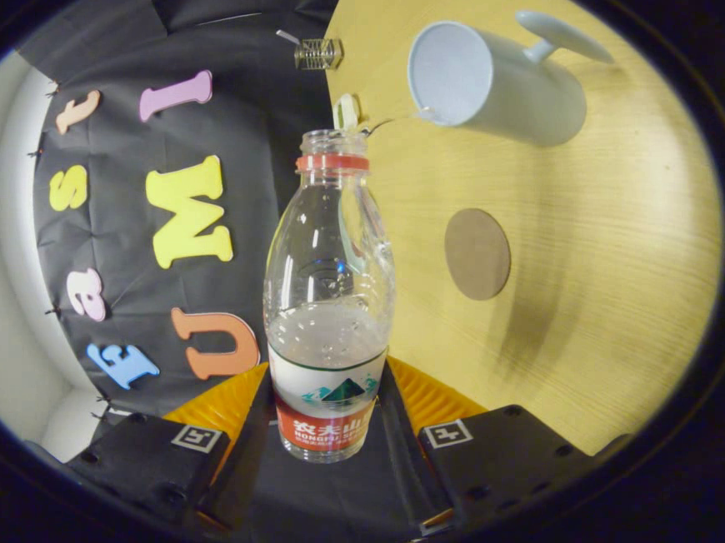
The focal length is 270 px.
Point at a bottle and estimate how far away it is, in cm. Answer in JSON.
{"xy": [332, 281], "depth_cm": 9.7}
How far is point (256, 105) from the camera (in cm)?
65.5
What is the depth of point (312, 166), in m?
0.097
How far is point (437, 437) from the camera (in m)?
0.061
